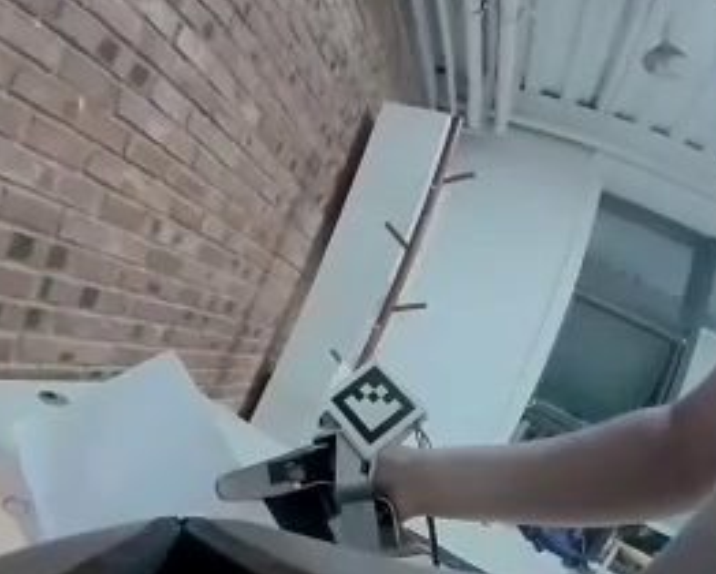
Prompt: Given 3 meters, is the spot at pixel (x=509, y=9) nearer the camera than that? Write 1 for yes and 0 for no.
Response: 1

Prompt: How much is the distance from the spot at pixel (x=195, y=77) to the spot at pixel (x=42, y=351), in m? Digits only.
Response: 0.624

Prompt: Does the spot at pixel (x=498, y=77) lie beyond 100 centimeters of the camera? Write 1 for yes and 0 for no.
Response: 1

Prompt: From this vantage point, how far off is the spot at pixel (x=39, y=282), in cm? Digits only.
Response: 53.5

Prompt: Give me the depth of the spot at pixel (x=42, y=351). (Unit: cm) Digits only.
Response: 57.5

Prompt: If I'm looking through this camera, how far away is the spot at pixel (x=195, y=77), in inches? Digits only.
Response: 29.3

